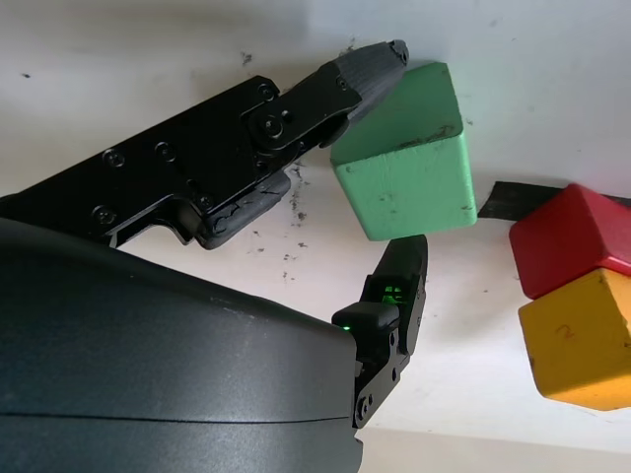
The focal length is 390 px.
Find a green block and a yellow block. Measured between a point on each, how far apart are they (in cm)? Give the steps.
Green block: at (399, 163), depth ~ 13.6 cm
Yellow block: at (575, 327), depth ~ 17.2 cm
Difference in the image plane ~ 10.9 cm
Depth difference = 17.2 - 13.6 = 3.6 cm
Straight-line distance = sqrt(difference in the image plane**2 + depth difference**2) = sqrt(10.9**2 + 3.6**2) = 11.5 cm
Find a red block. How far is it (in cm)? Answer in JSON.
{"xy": [579, 234], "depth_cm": 18.1}
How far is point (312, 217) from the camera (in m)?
0.233
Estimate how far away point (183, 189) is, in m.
0.081
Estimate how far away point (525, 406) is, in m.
0.510
